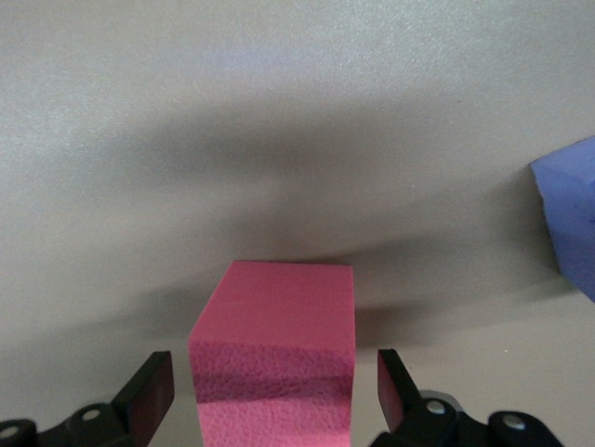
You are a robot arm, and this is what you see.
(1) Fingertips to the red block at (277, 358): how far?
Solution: 0.047 meters.
